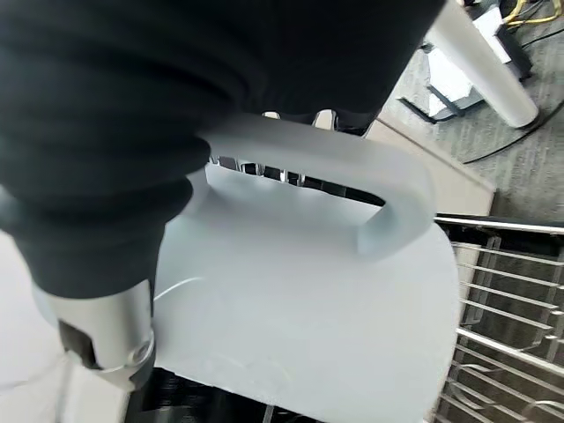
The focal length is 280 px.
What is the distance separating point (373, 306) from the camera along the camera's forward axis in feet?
0.327

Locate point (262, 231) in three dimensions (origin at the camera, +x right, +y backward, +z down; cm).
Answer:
(-0.2, -10.1, 0.2)

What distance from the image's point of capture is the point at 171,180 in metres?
0.056

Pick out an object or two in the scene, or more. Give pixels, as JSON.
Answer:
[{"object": "mug", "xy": [307, 299]}]

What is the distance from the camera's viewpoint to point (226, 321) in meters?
0.101

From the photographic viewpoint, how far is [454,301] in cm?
10.1

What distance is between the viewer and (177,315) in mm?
101

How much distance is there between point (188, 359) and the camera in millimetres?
104

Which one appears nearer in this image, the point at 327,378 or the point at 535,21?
the point at 327,378

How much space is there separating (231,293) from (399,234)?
59 millimetres

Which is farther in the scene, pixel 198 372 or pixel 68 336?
pixel 198 372

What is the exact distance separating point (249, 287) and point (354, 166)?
0.188 ft

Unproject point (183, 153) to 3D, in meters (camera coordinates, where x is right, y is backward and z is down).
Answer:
(-0.016, -0.054, -0.014)

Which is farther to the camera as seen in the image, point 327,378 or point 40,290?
point 327,378

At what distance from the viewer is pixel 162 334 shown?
103mm

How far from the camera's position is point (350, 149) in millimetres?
65

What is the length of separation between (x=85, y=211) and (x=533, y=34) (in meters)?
0.973

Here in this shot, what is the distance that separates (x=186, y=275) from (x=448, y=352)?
0.322ft
